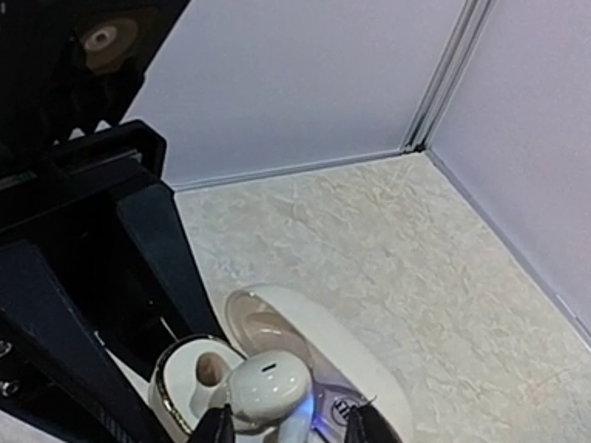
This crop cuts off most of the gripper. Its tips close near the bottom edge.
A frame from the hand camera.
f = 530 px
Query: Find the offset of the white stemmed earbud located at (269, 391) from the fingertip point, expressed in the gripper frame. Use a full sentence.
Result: You'd move 0.4 centimeters to the left, 0.7 centimeters up and 0.4 centimeters forward.
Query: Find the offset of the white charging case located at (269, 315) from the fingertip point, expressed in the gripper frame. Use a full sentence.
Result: You'd move 0.4 centimeters to the left, 0.9 centimeters up and 2.4 centimeters forward.
